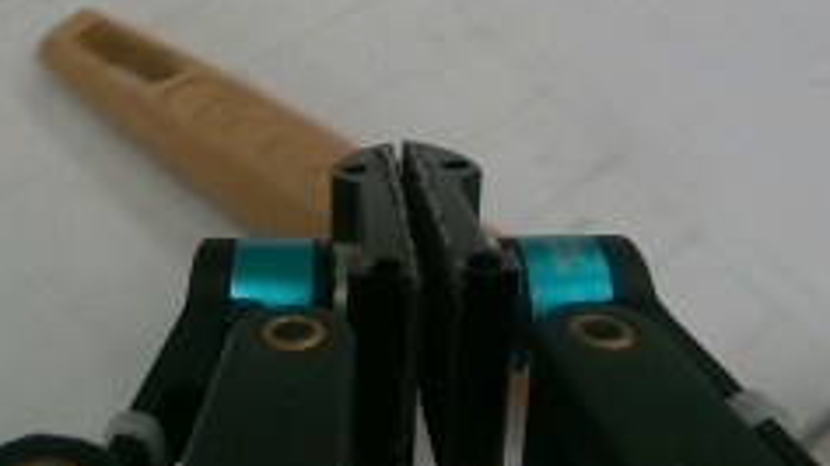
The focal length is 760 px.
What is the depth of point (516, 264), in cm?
7.6
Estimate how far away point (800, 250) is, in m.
0.138
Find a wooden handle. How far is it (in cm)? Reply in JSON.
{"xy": [250, 152], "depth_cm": 11.5}
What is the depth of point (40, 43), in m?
0.155
